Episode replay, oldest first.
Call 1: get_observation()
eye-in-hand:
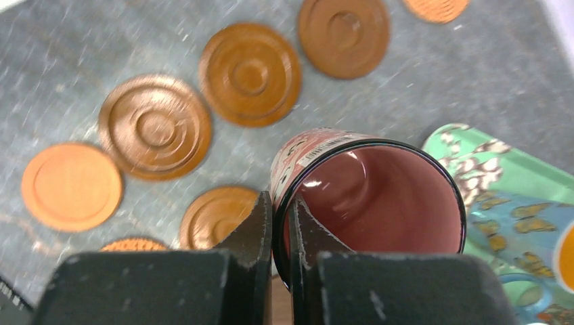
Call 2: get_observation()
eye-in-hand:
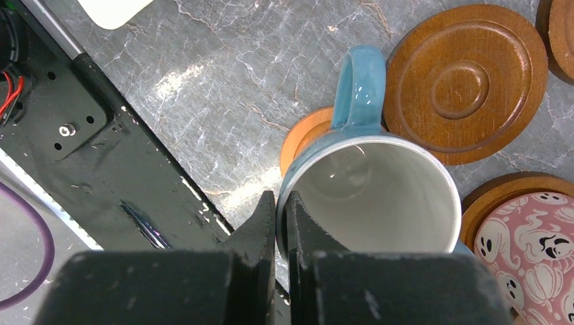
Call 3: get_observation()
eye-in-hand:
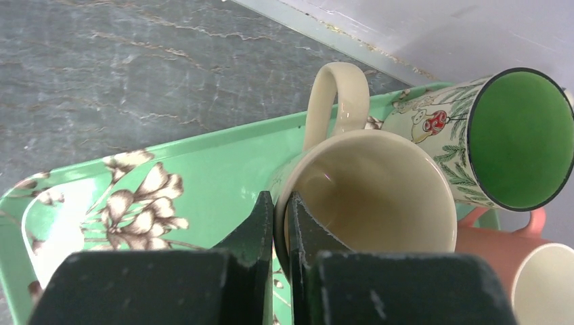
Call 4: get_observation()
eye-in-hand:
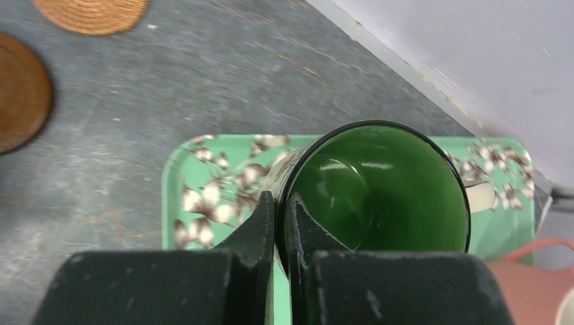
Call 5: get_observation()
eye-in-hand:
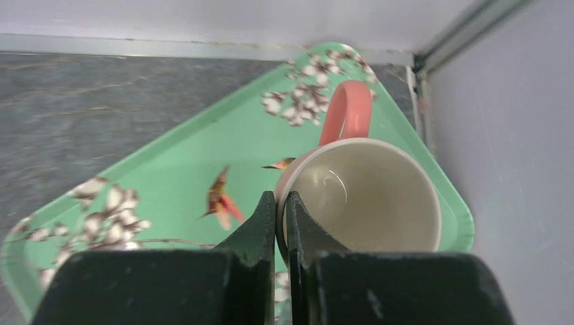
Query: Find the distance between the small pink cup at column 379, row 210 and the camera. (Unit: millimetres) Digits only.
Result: 168
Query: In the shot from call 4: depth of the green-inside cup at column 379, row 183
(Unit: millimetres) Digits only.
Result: 185
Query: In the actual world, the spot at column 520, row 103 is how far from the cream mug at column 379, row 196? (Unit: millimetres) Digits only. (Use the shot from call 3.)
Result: 161
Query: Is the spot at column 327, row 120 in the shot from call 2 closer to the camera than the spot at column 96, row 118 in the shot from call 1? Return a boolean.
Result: True
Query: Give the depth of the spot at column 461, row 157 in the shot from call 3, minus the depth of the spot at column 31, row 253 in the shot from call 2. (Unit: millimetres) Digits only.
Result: -88
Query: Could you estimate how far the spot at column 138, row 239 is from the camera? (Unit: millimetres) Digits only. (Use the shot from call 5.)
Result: 313
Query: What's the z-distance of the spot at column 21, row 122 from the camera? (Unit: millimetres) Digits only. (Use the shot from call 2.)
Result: 234
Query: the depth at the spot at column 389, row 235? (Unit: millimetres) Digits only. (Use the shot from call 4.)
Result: 182
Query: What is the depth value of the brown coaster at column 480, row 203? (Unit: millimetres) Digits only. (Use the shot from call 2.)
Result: 231
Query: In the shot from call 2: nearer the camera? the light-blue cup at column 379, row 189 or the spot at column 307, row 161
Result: spot at column 307, row 161
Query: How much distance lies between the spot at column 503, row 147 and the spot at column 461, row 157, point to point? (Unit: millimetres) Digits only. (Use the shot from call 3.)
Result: 99
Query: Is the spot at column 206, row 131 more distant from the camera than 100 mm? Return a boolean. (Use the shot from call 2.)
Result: True
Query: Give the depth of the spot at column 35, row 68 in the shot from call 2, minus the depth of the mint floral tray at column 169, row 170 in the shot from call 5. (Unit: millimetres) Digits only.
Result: -110
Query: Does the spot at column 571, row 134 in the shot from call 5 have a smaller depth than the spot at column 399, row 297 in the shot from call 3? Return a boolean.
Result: False
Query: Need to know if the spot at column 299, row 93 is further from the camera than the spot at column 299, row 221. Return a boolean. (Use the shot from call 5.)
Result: True
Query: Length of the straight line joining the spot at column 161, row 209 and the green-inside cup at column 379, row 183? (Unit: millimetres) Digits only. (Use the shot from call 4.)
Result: 208
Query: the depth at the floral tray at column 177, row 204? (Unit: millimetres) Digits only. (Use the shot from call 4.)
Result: 282
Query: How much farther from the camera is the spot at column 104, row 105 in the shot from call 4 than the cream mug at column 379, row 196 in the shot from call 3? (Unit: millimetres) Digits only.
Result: 94
